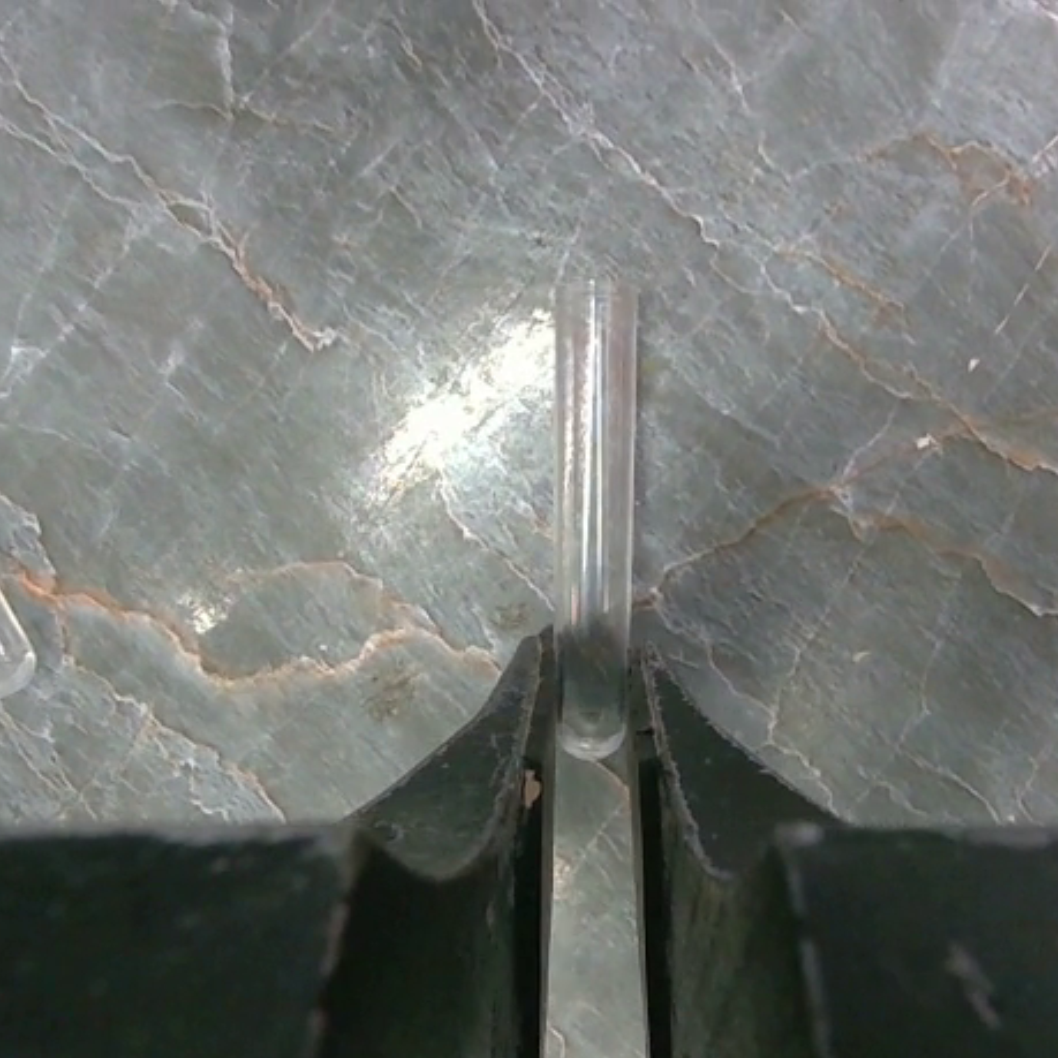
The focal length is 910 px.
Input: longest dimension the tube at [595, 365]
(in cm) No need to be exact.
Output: I'd guess 8 cm.
